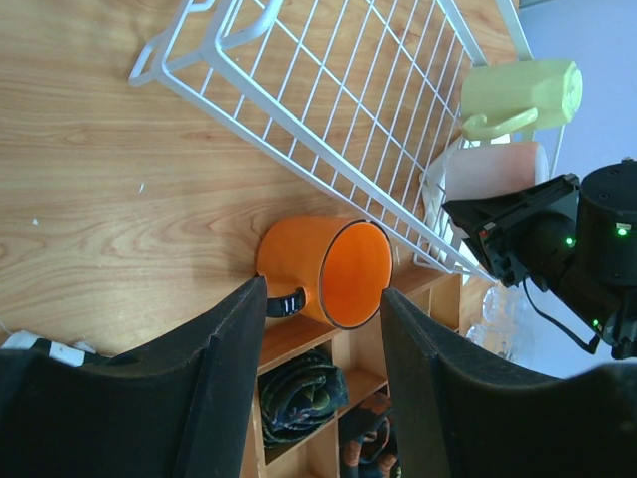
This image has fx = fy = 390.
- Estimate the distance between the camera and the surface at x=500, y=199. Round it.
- 38 centimetres
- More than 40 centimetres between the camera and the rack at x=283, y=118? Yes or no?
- no
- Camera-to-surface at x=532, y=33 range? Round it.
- 72 centimetres
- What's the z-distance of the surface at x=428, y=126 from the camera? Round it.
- 51 centimetres
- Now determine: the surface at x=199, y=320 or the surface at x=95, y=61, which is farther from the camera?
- the surface at x=95, y=61
